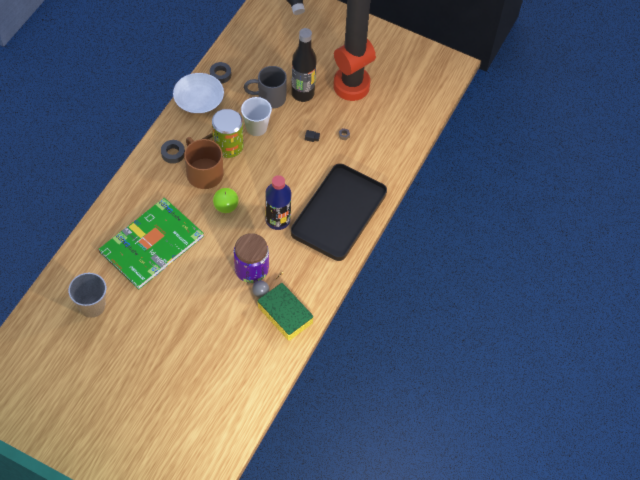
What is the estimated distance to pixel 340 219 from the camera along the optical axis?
277.3 centimetres

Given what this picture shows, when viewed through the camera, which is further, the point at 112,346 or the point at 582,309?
the point at 582,309

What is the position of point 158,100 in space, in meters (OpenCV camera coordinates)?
(-0.541, -0.467, 3.866)

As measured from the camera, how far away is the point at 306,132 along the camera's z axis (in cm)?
287.9

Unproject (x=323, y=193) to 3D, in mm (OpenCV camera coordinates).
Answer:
(9, -113, 2809)

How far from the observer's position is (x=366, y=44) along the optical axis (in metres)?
2.825

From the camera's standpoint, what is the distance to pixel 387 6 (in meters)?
3.961

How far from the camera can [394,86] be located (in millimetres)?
2989

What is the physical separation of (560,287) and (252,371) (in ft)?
4.416

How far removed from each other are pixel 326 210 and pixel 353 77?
0.365 metres

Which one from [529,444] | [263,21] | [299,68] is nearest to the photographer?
[299,68]

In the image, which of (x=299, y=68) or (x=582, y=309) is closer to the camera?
(x=299, y=68)

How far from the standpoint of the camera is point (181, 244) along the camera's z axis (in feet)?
8.877

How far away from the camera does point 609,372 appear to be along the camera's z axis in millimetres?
3422

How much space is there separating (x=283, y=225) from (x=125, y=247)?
37.4 centimetres

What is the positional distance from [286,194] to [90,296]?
19.88 inches

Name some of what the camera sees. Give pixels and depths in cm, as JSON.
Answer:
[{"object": "bottle", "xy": [303, 68], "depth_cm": 283.6}]

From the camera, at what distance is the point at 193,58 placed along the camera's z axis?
13.004 feet
